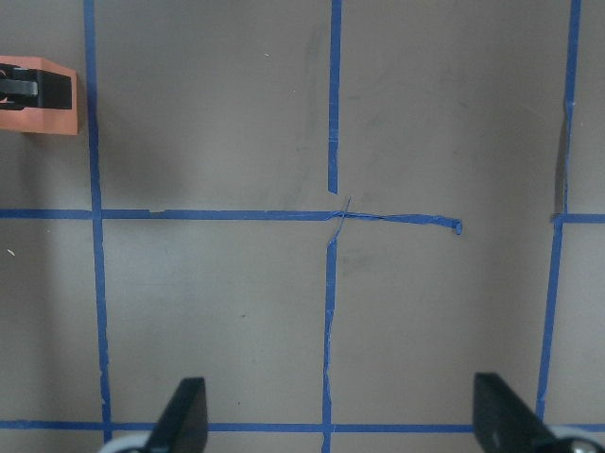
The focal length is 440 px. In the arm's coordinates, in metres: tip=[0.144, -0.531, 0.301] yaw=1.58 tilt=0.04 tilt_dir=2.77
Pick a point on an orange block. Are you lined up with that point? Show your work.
Orange block: at (28, 120)
Where the gripper would land: (314, 262)
Error right in the image ~ -0.248 m
Error up in the image ~ 0.142 m
Image right, in the arm's axes = (cos(yaw), sin(yaw)) = (cos(1.58), sin(1.58)) = (-0.009, 1.000)
Image up, in the arm's axes = (-sin(yaw), cos(yaw)) = (-1.000, -0.009)
Move = error right * image right + error up * image up = -0.248 * (-0.009, 1.000) + 0.142 * (-1.000, -0.009) = (-0.140, -0.249) m
Goal = tip + move = (0.144, -0.531) + (-0.140, -0.249) = (0.004, -0.780) m
Length of the move = sqrt((-0.140)**2 + (-0.249)**2) = 0.286 m
Lined up (within 0.02 m)? 0.286 >= 0.02, so no
